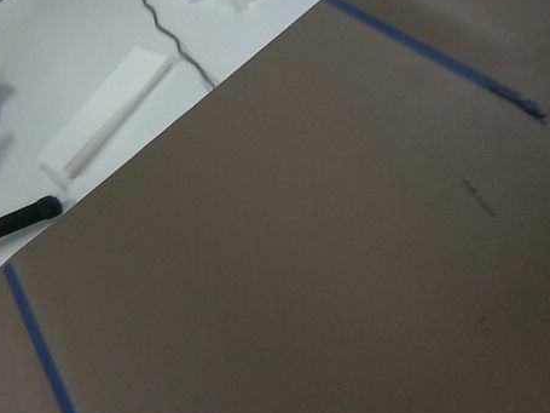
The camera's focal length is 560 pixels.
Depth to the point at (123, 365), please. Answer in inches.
16.0
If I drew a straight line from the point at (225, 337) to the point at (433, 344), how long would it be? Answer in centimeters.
13.7
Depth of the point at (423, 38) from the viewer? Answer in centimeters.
42.6
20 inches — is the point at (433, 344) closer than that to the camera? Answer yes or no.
yes
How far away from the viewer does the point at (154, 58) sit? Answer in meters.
0.671
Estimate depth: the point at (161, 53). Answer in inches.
26.4
